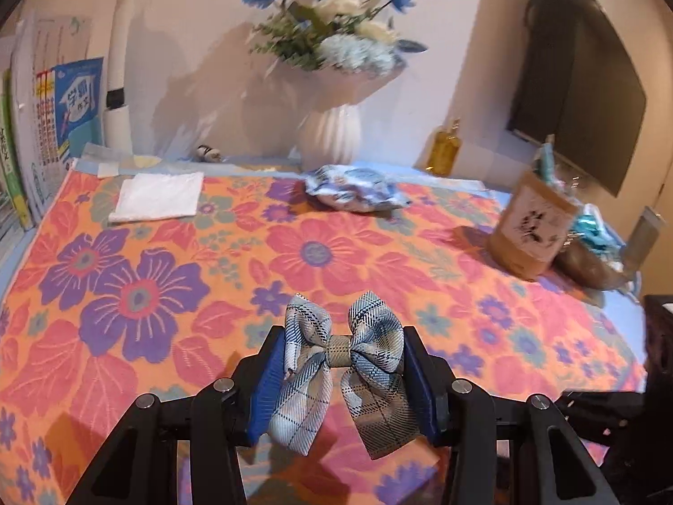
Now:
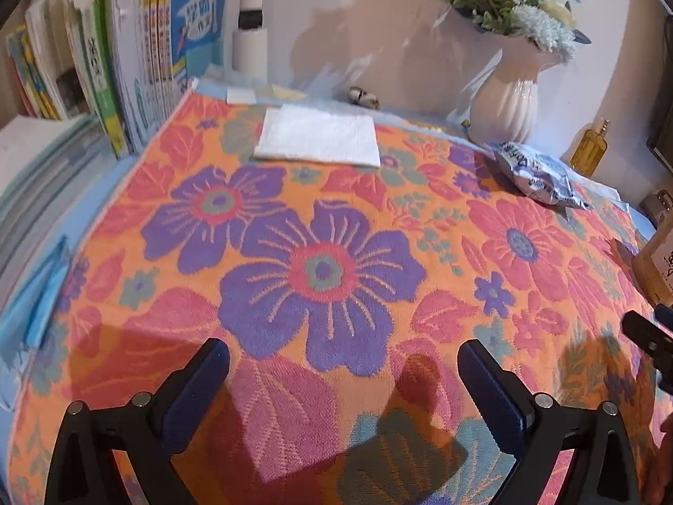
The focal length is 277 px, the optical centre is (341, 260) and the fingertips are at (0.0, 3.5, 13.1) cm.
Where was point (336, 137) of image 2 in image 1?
[169, 196]
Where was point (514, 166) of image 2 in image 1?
[315, 186]
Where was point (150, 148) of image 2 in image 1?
[44, 223]
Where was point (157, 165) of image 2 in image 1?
[48, 236]
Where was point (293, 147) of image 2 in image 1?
[135, 210]
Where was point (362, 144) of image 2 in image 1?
[187, 198]
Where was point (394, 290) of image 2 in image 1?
[182, 304]
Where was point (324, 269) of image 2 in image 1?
[139, 297]
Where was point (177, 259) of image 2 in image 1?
[59, 302]
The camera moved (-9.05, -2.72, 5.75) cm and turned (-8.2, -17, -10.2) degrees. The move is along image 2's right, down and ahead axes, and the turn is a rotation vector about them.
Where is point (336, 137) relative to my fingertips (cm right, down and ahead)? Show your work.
Match in image 1: (169, 196)
Lens distortion: too large to triangulate
Depth ≈ 24.1 cm
Right of the camera ≈ -0.5 cm
Down from the camera ≈ -11.5 cm
From the fingertips = (right, down, depth) - fingertips = (-0.5, -11.5, 24.1) - (0.0, 3.5, 13.1) = (-0.5, -15.0, 11.0) cm
Between the fingers? no
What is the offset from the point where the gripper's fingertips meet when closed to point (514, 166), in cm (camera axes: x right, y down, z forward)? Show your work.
Match in image 1: (315, 186)
Lens distortion: too large to triangulate
Depth ≈ 21.6 cm
Right of the camera ≈ 16.6 cm
Down from the camera ≈ -9.1 cm
From the fingertips = (right, down, depth) - fingertips = (16.6, -9.1, 21.6) - (0.0, 3.5, 13.1) = (16.6, -12.6, 8.5) cm
Between the fingers? no
